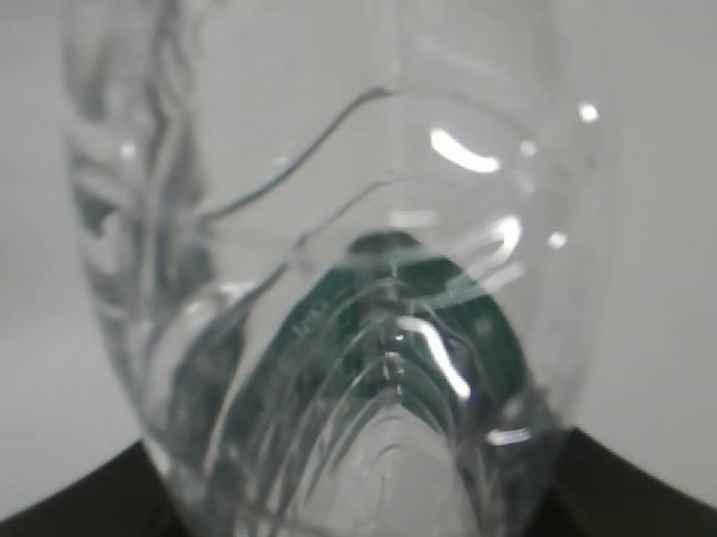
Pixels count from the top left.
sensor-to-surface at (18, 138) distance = 209 millimetres
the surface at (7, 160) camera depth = 207 millimetres
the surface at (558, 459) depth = 75 millimetres
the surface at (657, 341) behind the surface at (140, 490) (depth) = 235 millimetres
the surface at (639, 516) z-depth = 61 millimetres
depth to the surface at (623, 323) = 307 millimetres
